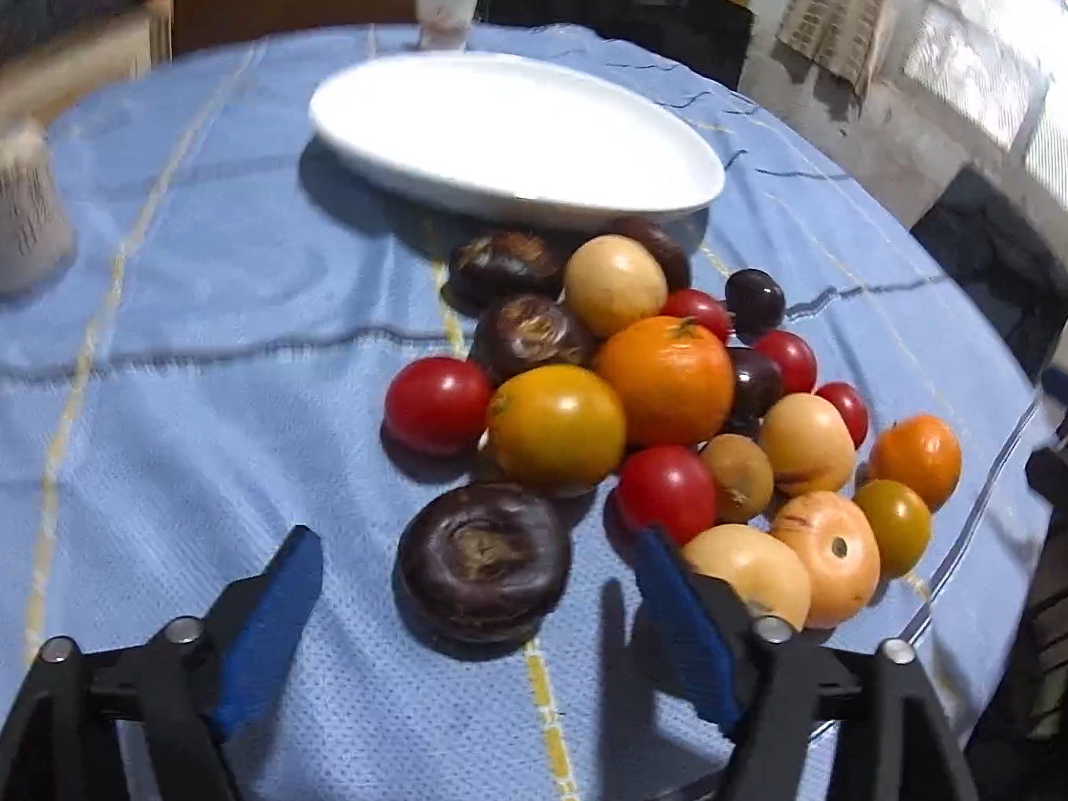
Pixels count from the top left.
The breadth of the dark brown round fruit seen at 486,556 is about 4.1 centimeters.
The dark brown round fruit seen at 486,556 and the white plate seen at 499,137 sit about 27.2 centimeters from each other.
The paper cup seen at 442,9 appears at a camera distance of 39.3 centimeters.
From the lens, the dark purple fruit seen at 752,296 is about 19.3 centimeters away.
